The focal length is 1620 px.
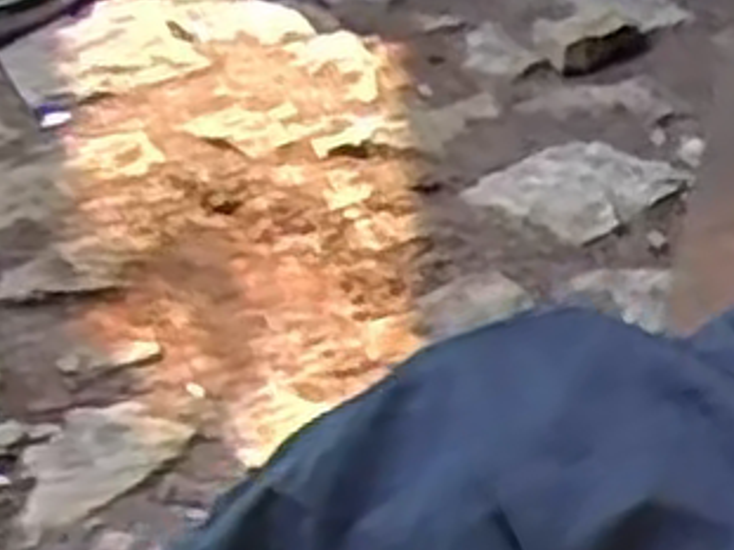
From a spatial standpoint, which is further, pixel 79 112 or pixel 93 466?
pixel 79 112

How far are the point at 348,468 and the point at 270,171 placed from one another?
0.842m

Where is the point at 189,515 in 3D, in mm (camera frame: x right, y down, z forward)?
(-106, 145, 969)

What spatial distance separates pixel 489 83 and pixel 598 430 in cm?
99.0

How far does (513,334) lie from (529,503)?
0.204ft

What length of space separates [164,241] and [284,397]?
238 mm

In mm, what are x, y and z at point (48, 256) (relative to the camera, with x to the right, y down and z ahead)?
(-238, -14, 1220)

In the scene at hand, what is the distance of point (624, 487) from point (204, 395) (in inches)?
26.02

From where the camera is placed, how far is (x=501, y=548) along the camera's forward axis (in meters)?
0.451

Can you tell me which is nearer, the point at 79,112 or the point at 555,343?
the point at 555,343

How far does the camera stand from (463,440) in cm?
46.5

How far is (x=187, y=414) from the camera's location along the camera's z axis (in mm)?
1052

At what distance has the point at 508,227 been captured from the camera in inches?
48.54

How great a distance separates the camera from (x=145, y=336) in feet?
3.705

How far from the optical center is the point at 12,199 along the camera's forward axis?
50.87 inches

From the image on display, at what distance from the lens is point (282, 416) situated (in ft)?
3.455

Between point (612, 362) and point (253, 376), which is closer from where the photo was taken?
point (612, 362)

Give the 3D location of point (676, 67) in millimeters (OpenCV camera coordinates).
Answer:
(273, -183, 1447)

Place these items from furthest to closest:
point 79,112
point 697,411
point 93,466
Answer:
point 79,112 → point 93,466 → point 697,411

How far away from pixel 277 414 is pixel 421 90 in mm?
460

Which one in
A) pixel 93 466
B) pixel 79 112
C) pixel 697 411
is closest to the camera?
pixel 697 411

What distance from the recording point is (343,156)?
1.333m

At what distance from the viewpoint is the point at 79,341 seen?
112.4cm
